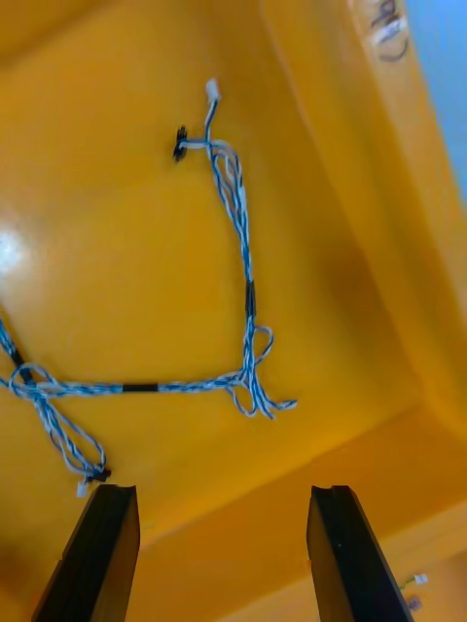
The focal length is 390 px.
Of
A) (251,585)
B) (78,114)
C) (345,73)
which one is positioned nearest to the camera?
(345,73)

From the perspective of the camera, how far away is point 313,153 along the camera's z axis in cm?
19.0

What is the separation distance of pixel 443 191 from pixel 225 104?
10.5 centimetres

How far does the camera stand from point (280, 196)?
0.195 meters

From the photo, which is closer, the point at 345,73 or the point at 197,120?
the point at 345,73

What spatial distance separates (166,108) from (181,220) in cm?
5.2

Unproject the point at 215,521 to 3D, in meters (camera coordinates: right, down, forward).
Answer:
(-0.006, 0.135, 0.244)

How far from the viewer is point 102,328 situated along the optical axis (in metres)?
0.206

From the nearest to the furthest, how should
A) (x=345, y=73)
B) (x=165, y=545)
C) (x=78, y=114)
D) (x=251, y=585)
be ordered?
(x=345, y=73) → (x=78, y=114) → (x=251, y=585) → (x=165, y=545)

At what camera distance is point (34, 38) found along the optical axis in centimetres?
16.3

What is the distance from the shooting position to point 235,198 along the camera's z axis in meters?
0.192

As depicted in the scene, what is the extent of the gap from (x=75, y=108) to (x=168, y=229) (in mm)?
69

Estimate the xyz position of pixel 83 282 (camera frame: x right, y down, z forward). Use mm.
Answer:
(-73, -15, 198)

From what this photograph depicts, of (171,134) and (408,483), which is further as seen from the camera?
(408,483)

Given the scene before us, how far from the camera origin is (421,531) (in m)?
0.184

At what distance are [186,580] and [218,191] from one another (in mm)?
217

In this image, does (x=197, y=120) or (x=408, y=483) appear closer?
(x=197, y=120)

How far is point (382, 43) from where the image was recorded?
12.5 cm

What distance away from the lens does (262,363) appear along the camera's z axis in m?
0.221

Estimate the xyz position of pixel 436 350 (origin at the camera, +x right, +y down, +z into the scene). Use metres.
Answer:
(0.105, 0.020, 0.190)

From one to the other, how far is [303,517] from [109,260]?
0.583ft

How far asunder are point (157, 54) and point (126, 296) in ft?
0.376

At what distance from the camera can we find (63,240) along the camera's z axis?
0.627 feet
